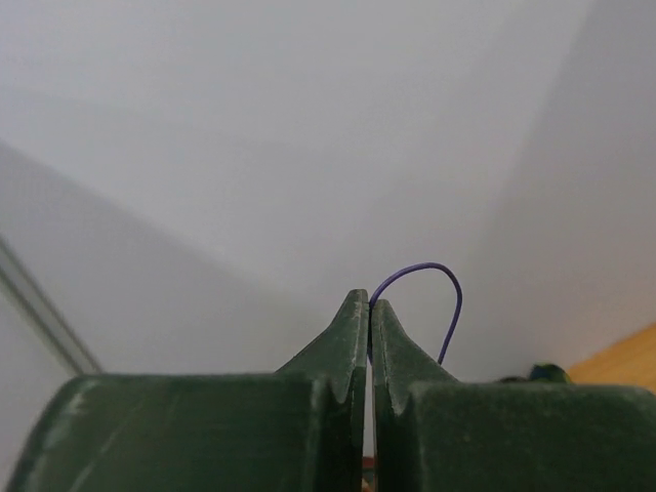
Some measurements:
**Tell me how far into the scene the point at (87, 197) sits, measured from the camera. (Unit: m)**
0.629 m

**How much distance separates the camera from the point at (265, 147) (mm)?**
647 mm

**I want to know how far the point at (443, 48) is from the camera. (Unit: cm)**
64.0 cm

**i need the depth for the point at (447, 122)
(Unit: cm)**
67.8 cm

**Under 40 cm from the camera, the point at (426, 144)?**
No

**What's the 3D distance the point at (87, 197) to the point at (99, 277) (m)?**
0.117 m

